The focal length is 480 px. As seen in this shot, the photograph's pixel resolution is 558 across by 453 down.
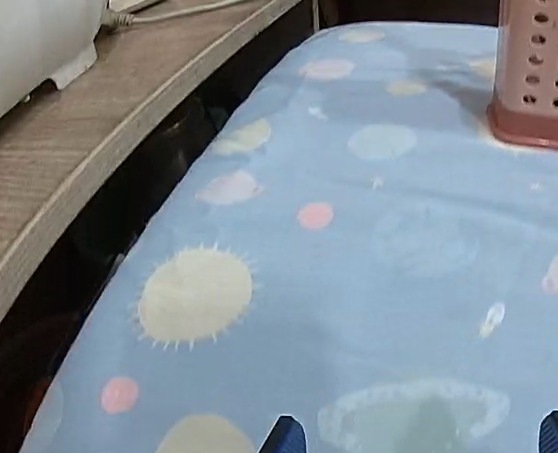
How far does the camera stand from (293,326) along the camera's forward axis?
0.22 metres

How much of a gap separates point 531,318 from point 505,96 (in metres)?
0.16

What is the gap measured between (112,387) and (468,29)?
0.48 meters

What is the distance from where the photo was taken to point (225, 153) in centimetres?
33.9

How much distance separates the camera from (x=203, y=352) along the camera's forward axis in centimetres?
21.7

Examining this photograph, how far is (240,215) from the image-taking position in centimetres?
28.3

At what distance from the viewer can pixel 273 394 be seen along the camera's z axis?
19.3 centimetres

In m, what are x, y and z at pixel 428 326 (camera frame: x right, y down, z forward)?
(0.065, 0.044, 0.201)

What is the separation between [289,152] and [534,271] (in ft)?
0.58

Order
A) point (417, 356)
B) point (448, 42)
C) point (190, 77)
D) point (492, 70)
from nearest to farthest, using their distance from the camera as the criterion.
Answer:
point (417, 356)
point (190, 77)
point (492, 70)
point (448, 42)

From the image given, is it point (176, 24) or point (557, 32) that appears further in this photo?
point (176, 24)

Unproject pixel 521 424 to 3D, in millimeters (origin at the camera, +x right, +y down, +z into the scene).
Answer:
(90, 76, 156)

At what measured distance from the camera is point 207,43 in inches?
13.50

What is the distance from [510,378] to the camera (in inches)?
6.77

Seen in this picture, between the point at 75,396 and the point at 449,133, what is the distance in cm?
27.7

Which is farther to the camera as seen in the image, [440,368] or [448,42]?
[448,42]

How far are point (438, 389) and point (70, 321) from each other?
465 millimetres

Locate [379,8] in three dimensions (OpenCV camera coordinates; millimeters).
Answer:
(128, -329, 661)

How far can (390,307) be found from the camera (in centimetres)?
21.3

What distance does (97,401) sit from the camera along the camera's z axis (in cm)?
20.8

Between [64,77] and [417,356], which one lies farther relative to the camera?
[64,77]

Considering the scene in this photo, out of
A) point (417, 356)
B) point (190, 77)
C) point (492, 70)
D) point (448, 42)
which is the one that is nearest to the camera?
point (417, 356)

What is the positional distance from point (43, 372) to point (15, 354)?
0.149ft
